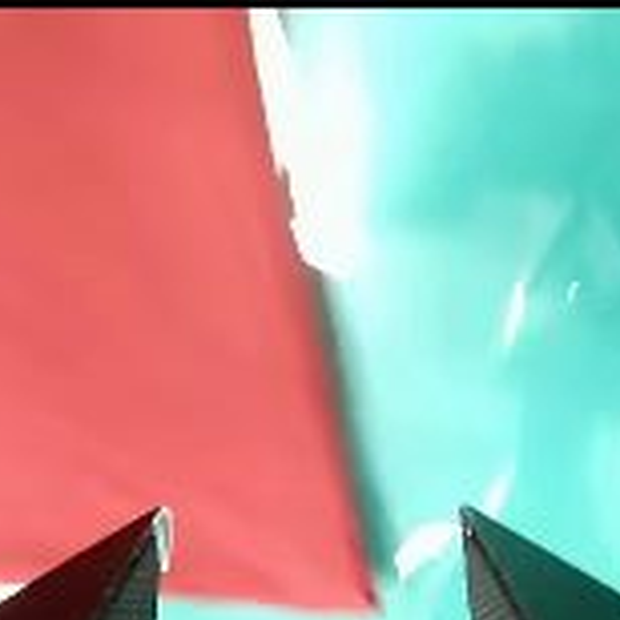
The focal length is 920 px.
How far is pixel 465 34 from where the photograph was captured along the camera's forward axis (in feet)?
0.625

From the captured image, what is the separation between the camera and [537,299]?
21.7cm

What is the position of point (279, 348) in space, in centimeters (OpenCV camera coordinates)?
(-0.8, 1.0, 24.1)

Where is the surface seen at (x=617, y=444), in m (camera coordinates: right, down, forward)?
(0.077, 0.034, 0.232)

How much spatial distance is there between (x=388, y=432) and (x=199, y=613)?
0.365ft

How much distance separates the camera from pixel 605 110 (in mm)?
192

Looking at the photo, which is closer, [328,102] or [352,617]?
[328,102]

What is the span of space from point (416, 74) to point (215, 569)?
0.172 metres

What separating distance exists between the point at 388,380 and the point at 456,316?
27 mm

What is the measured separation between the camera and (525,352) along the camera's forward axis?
22.5 cm

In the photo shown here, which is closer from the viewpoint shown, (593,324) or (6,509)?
(593,324)

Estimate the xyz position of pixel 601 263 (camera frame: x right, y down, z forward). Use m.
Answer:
(0.064, -0.010, 0.209)

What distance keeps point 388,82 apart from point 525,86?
2.8cm

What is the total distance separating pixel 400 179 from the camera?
0.209 metres

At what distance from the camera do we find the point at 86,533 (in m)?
0.299

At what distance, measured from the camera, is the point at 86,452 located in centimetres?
27.8

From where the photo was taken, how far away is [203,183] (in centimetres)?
22.0

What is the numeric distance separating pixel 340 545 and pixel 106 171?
0.425 ft

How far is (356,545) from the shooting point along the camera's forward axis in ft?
0.894
